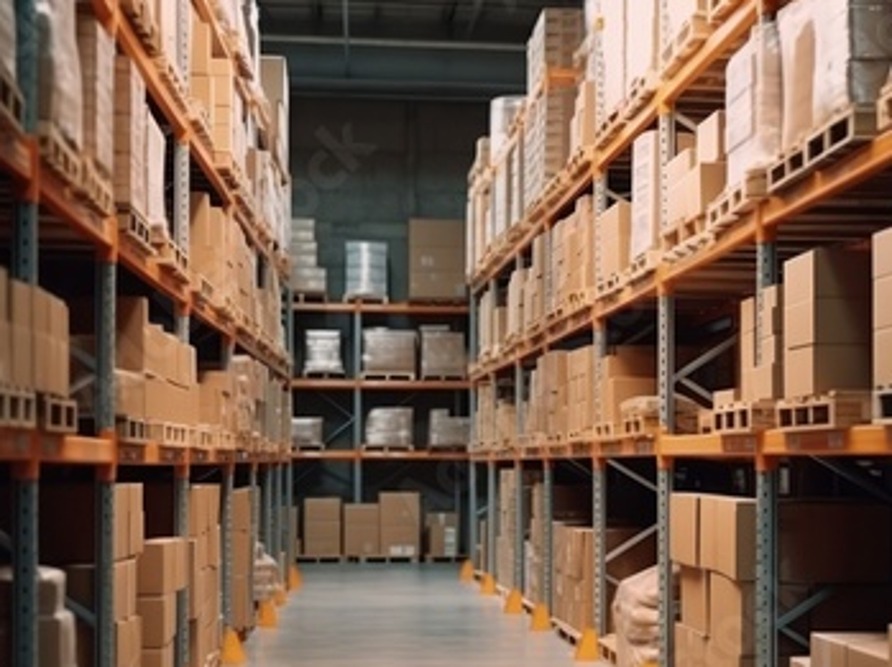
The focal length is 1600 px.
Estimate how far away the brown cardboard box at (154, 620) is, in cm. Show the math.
Endpoints: (156, 595), (156, 648)
Actual size: about 27.8 cm
Apparent size = 648 - 595 = 53 px
Distance = focal length * actual size / apparent size = 1600 * 27.8 / 53 = 839.2 cm
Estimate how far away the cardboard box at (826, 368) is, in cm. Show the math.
Endpoints: (782, 374), (870, 363)
Actual size: about 36.6 cm
Apparent size = sqrt((870 - 782)^2 + (374 - 363)^2) = 89 px
Distance = focal length * actual size / apparent size = 1600 * 36.6 / 89 = 658.0 cm
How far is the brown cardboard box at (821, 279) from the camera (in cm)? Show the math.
Endpoints: (783, 278), (870, 270)
Actual size: about 36.3 cm
Apparent size = sqrt((870 - 783)^2 + (278 - 270)^2) = 87 px
Distance = focal length * actual size / apparent size = 1600 * 36.3 / 87 = 667.6 cm
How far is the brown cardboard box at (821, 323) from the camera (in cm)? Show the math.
Endpoints: (782, 325), (870, 318)
Actual size: about 36.5 cm
Apparent size = sqrt((870 - 782)^2 + (325 - 318)^2) = 88 px
Distance = focal length * actual size / apparent size = 1600 * 36.5 / 88 = 663.6 cm
